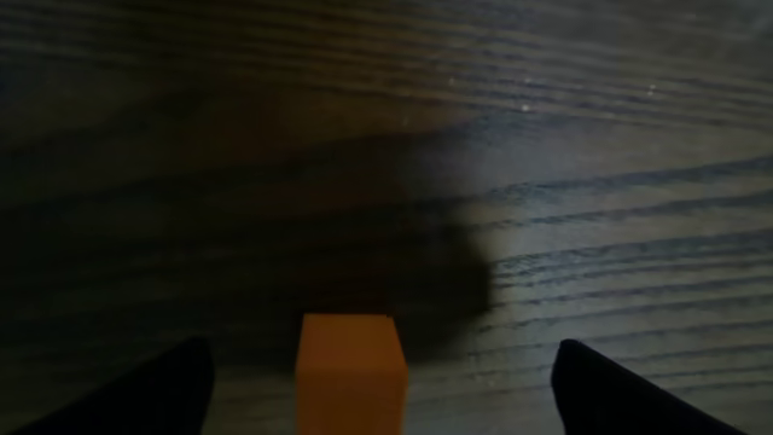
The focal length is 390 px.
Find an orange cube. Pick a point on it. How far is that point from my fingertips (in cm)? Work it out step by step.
Where the fingertips would meet: at (379, 362), depth ≈ 9.7 cm
Orange cube: at (350, 370), depth ≈ 8.3 cm
Forward = object depth - fingertip depth = 8.3 - 9.7 = -1.4 cm
Right of the fingertips ≈ -0.6 cm
Down from the fingertips ≈ -0.3 cm
Distance = √(forward² + right² + down²) = √((-1.4)² + (-0.6)² + (-0.3)²) = 1.6 cm
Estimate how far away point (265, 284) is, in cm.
10.8
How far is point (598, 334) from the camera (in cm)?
12.3
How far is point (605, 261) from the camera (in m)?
0.117
